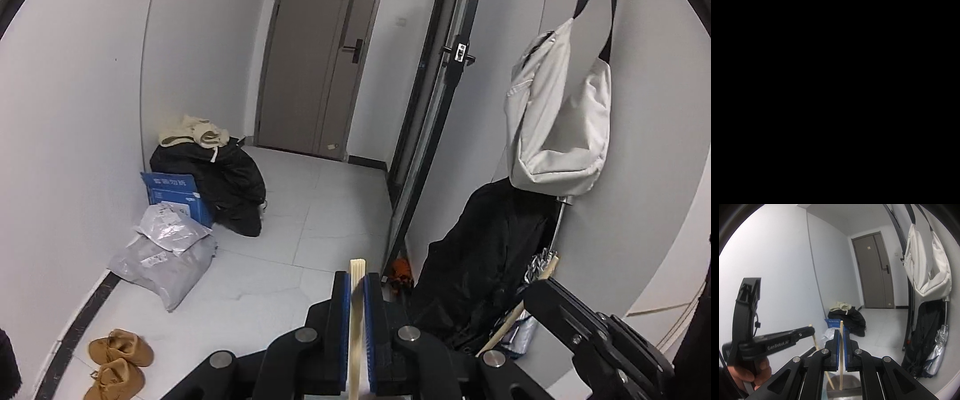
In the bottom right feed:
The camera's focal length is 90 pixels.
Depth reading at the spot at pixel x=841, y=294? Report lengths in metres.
~1.81 m
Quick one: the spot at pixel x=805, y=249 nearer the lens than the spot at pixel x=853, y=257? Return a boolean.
true
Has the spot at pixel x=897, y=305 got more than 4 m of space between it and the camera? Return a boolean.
false
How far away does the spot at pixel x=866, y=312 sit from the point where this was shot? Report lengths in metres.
~2.25 m
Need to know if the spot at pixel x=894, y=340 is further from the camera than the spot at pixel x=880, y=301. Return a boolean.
false
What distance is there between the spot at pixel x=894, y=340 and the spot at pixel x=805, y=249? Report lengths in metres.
~1.79 m
